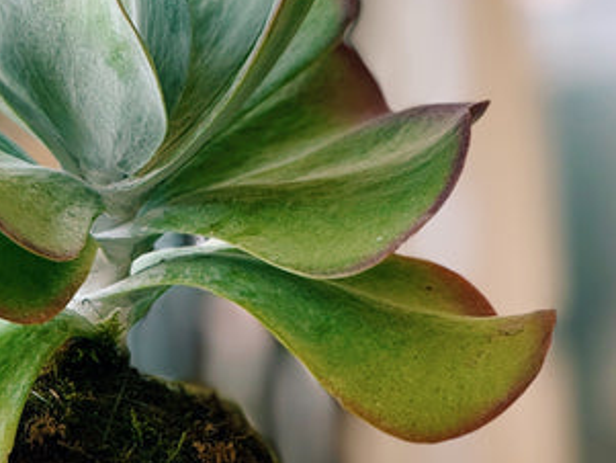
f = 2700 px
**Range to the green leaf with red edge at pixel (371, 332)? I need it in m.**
0.676 metres

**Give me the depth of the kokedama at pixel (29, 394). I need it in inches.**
26.5 inches

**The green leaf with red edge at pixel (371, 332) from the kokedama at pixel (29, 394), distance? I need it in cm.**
8.7 centimetres

